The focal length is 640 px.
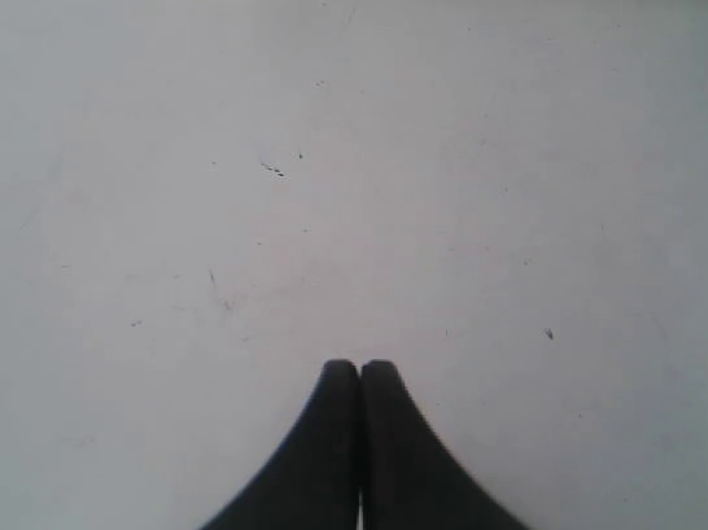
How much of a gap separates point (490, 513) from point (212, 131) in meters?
0.291

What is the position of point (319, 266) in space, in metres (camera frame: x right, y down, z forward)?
(-0.015, 0.001, 0.275)

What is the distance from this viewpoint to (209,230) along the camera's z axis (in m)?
0.287

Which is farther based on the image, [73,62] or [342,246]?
[73,62]

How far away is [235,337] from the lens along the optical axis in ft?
0.823

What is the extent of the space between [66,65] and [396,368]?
0.885 feet

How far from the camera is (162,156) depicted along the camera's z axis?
31.8 cm

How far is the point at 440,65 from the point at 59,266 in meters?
0.237

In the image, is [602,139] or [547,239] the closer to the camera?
[547,239]

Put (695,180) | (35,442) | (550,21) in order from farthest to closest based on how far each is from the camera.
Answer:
1. (550,21)
2. (695,180)
3. (35,442)

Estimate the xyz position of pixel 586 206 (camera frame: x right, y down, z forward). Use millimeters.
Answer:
(110, -28, 303)

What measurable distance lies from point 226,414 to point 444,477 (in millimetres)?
164

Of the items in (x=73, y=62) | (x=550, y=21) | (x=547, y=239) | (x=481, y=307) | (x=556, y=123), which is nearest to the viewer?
(x=481, y=307)

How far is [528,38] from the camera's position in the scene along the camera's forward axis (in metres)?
0.396

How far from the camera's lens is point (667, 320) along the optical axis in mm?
262

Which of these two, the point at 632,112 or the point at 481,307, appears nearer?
the point at 481,307

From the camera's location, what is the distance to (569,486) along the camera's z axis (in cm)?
21.8

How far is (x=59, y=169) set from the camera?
1.018 feet

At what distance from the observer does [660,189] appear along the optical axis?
1.021 ft

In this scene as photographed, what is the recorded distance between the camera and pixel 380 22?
40.6cm

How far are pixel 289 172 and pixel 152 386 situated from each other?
125mm

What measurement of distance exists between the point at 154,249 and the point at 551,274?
0.565 ft

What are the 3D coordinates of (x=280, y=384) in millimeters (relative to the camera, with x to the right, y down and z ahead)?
(-27, 44, 238)
